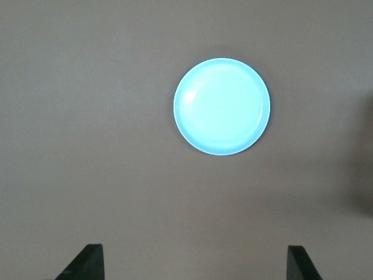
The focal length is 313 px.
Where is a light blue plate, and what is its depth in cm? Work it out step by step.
Location: (222, 106)
Endpoints: (173, 106), (270, 106)
Apparent size = 270 − 173 = 97 px
Physical size ≈ 18.7 cm
Distance from the camera = focal length × physical size / apparent size = 313 × 18.7 / 97 = 60.3 cm
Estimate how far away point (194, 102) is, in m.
0.609
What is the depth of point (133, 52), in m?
0.613
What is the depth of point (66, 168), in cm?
63.8
